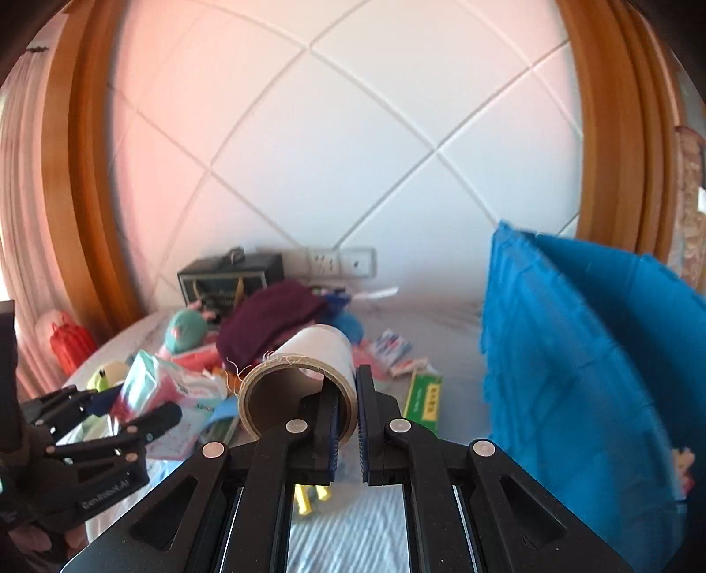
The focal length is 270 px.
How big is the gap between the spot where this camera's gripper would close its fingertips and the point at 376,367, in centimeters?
37.9

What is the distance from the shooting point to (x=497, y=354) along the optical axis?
1.065 feet

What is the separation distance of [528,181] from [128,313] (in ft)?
4.26

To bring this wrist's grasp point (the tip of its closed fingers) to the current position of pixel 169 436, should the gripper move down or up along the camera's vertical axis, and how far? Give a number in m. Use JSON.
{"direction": "down", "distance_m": 0.058}

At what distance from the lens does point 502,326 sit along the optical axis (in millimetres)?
311

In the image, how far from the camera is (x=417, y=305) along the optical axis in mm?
735

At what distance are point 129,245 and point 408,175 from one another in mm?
932

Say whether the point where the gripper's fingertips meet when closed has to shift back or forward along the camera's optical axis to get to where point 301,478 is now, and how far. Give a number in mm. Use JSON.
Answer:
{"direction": "back", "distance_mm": 73}

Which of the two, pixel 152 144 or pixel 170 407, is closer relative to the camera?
pixel 170 407

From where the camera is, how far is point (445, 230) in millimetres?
631

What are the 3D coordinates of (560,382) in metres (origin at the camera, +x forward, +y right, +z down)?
(0.143, 0.151, 0.058)

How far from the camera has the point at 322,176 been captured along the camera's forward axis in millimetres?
600

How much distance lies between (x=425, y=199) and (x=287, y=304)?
410 mm

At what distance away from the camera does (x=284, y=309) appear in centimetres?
43.6

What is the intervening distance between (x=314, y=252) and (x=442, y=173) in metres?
0.37

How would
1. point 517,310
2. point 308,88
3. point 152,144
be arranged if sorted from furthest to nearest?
point 152,144 → point 308,88 → point 517,310

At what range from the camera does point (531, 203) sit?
22.14 inches

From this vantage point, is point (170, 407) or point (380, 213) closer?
point (170, 407)

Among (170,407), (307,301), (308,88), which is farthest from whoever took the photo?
(308,88)

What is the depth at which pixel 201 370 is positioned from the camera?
1.472ft

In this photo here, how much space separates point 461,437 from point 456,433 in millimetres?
11

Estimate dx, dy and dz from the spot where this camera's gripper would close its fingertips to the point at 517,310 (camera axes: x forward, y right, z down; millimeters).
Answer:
(132, 188, -26)

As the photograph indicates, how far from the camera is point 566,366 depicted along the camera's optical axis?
139 millimetres

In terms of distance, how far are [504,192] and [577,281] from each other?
0.983ft

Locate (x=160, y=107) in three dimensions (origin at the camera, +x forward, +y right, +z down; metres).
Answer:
(0.504, -0.546, -0.567)

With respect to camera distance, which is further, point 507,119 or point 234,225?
point 234,225

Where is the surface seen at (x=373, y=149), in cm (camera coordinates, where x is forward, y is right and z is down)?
(55.8, 6.0, -35.0)
